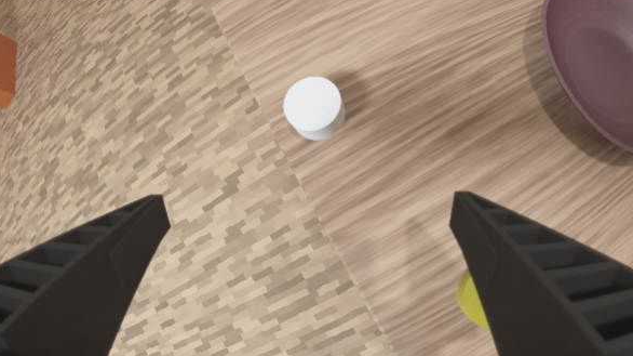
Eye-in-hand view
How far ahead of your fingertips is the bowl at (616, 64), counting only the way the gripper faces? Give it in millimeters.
88mm.
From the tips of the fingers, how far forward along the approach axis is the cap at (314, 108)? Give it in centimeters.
7.8cm.
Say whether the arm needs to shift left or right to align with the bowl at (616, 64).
Right.
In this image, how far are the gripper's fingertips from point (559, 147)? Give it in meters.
0.152m.
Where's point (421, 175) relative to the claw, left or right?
Right.
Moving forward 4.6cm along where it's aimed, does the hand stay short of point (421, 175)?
Yep.
